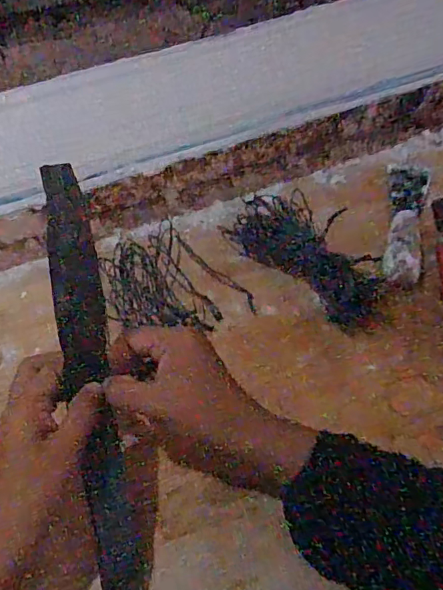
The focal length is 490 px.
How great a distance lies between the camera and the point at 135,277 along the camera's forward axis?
1.504ft

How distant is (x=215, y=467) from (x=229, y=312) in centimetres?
14.0

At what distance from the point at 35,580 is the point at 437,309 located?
0.383 meters

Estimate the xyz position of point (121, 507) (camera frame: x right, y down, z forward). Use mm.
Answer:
(-75, 156, 342)

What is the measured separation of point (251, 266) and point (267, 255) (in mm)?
18

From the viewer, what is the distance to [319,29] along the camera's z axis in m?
0.643

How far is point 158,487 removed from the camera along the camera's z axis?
0.354m

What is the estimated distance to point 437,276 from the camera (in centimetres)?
47.3

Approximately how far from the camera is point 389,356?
17.12 inches

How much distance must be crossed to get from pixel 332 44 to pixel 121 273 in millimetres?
414

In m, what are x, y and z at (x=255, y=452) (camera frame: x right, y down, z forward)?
(0.022, 0.120, 0.373)

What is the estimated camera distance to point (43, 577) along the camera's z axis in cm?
30.8

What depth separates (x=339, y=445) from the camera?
1.204 ft

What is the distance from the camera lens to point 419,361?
43.2 centimetres

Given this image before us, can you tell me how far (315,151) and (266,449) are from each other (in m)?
0.341

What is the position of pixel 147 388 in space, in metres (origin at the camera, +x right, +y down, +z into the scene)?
(-0.063, 0.078, 0.393)

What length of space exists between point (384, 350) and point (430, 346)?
36mm

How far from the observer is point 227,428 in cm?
38.4
